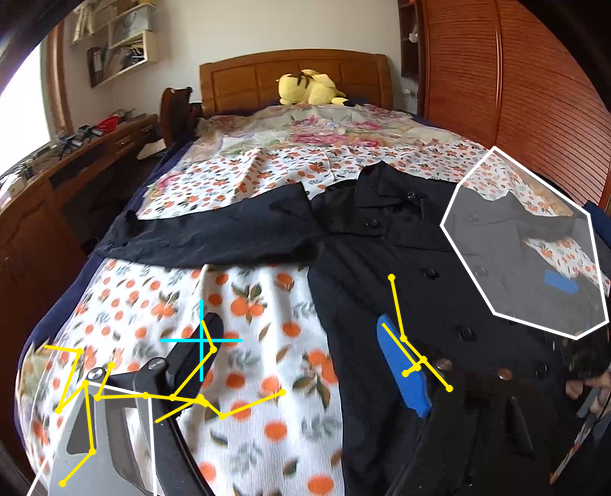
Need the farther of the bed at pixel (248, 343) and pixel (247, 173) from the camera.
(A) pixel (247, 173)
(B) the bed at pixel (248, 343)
A
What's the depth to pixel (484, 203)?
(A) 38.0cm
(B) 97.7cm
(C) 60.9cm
A
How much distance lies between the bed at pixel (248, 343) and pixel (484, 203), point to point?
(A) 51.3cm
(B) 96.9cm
A
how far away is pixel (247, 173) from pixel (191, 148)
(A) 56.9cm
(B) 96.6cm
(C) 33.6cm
A
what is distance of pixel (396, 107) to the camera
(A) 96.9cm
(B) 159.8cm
B
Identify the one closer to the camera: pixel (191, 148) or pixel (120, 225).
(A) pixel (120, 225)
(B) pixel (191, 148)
A
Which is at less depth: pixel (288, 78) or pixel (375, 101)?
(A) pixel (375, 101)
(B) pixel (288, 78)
B
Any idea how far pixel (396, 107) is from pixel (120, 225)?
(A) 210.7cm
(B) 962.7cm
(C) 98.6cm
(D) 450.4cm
A
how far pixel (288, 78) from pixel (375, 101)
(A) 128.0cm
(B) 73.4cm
B
